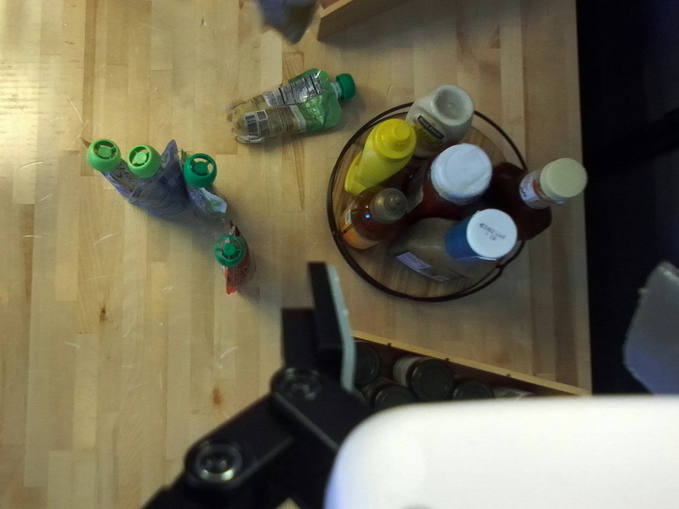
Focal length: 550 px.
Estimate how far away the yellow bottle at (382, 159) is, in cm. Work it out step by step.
Actual size ≈ 4.2 cm
Endpoints: (363, 148), (398, 170)
Size in the image = sqrt((398 - 363)^2 + (170 - 148)^2) = 41 px
Depth = focal length * actual size / size in the image = 550 * 4.2 / 41 = 56.3 cm
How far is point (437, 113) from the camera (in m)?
0.531
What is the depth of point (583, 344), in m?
0.676
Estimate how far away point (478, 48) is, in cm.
70.6
